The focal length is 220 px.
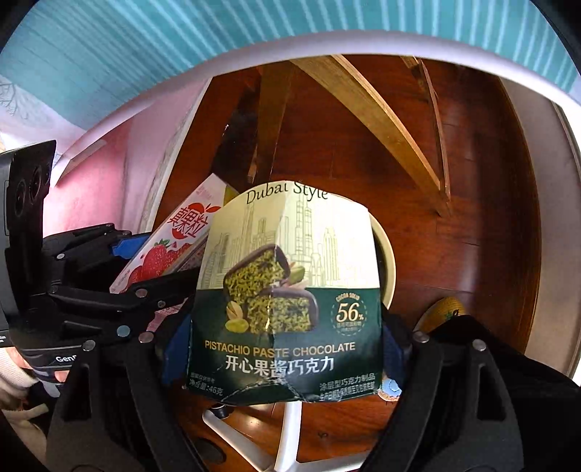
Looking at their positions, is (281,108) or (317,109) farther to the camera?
(317,109)

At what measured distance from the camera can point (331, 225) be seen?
98mm

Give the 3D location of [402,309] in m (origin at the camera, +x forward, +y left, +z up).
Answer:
(0.469, -0.292, -0.198)

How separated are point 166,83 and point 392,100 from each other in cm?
72.9

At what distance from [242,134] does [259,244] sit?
76.1cm

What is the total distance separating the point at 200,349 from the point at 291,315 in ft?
0.14

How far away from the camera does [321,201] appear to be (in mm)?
101

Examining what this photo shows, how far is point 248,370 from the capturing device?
0.07 m

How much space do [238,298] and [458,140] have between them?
0.74 m

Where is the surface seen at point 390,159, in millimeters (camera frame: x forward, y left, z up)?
(559, -300, 195)

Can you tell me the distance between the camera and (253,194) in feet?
0.35

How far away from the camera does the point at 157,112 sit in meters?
0.34

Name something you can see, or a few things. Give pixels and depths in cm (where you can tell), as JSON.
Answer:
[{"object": "carton", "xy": [171, 247], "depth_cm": 13.7}, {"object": "bin", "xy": [387, 261]}]

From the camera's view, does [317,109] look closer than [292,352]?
No

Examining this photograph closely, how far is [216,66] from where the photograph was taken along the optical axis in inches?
3.50

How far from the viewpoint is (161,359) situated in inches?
2.41

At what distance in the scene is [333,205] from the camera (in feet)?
0.34
